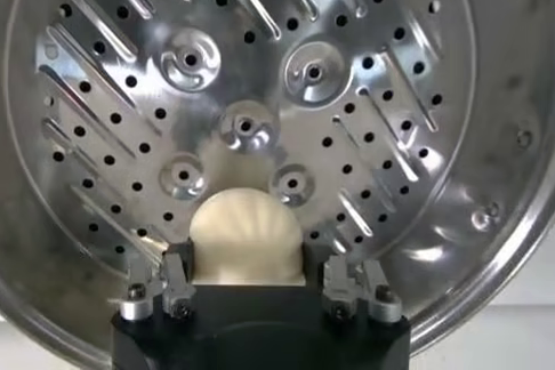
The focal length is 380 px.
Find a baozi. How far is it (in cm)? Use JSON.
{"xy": [246, 235], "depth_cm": 21.5}
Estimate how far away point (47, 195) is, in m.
0.243
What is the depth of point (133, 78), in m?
0.216
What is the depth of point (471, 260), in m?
0.203
